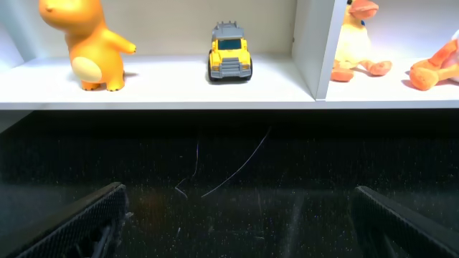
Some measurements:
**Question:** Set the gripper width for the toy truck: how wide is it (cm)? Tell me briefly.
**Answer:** The breadth of the toy truck is about 5.4 centimetres.

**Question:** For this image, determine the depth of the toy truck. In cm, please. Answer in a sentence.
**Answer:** The distance between the camera and the toy truck comes out to 31.6 centimetres.

